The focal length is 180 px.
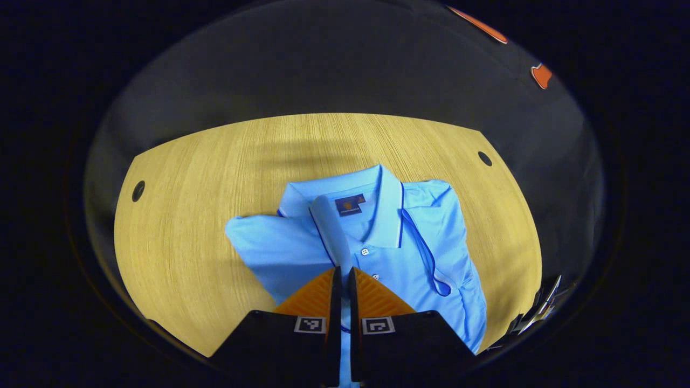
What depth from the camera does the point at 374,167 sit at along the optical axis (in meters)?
0.247

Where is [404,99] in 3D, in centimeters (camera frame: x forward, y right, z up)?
(29.3, 12.7, 23.2)

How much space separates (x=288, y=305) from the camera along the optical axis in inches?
2.91

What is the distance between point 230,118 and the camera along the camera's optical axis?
26.1cm

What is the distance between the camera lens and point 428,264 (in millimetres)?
188

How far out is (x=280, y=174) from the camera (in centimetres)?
23.5

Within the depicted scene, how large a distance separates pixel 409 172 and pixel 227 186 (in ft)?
0.949

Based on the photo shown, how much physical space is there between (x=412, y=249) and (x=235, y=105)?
40.3 cm

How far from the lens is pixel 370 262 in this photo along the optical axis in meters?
0.184

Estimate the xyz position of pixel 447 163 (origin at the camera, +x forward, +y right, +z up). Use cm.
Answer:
(30.1, 21.0, 7.9)

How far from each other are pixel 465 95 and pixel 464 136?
0.504ft

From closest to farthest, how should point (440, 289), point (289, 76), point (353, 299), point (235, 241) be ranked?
point (353, 299) → point (235, 241) → point (440, 289) → point (289, 76)

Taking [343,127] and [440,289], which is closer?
[440,289]

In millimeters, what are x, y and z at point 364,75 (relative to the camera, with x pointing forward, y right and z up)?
(226, 34, 238)

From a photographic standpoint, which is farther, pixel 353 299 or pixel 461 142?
pixel 461 142

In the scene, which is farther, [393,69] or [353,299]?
[393,69]

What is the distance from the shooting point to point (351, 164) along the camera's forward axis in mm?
262

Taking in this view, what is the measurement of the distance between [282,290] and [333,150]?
9.32 inches

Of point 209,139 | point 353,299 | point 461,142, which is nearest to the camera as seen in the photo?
point 353,299

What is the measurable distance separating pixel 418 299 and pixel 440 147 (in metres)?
0.335

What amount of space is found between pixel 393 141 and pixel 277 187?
229mm

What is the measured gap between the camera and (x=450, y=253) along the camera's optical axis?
0.194 meters

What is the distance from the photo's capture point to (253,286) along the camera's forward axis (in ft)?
0.511
